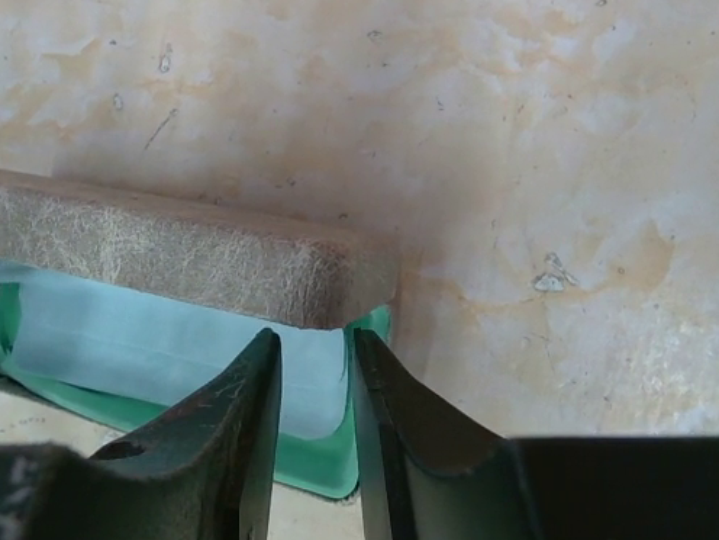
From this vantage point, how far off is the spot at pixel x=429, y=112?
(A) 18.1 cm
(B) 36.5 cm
(A) 18.1 cm

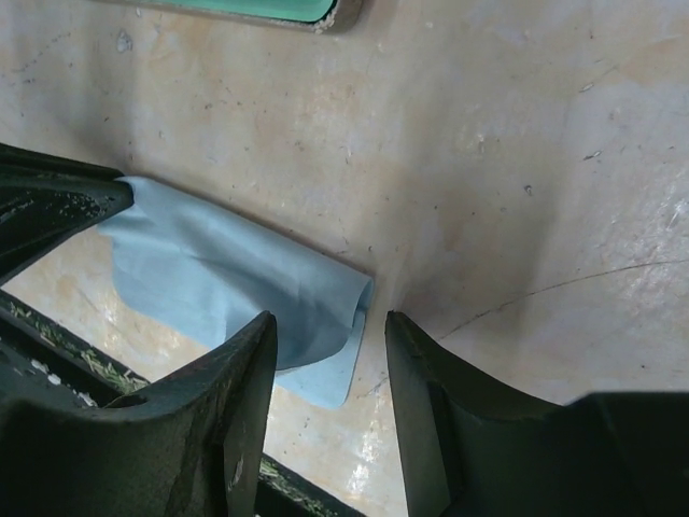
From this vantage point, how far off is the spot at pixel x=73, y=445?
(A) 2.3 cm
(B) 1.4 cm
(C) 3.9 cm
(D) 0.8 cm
(C) 3.9 cm

